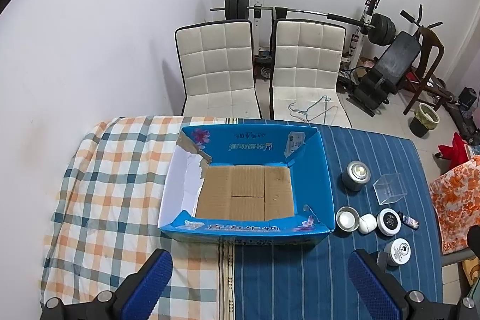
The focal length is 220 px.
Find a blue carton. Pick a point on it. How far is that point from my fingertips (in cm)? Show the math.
Where the fingertips would meet: pixel (260, 240), depth: about 13.1 cm
Blue carton: pixel (226, 151), depth: about 52.2 cm
Ahead = object depth - fingertip depth = 52.2 - 13.1 = 39.1 cm
Right of the fingertips: about -8.3 cm
Down from the fingertips: about -11.4 cm
Total distance = sqrt(ahead^2 + right^2 + down^2) = sqrt(39.1^2 + (-8.3)^2 + (-11.4)^2) = 41.6 cm
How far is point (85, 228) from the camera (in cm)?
42.6
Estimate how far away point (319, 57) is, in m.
1.002
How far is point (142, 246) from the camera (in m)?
0.433
